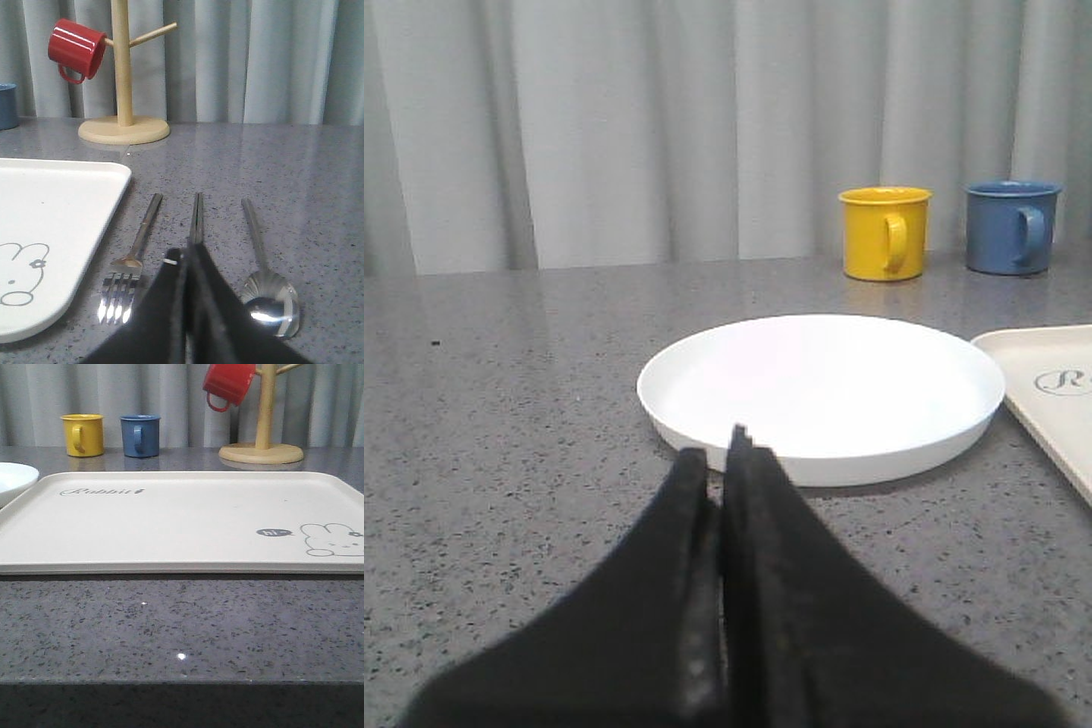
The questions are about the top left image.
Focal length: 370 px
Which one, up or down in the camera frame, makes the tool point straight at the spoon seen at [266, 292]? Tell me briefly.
Nudge it down.
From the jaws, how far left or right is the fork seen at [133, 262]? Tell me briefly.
Probably 4.0 centimeters left.
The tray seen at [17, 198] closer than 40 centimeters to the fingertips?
Yes.
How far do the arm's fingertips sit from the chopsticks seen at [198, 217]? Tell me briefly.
23.8 centimeters away.
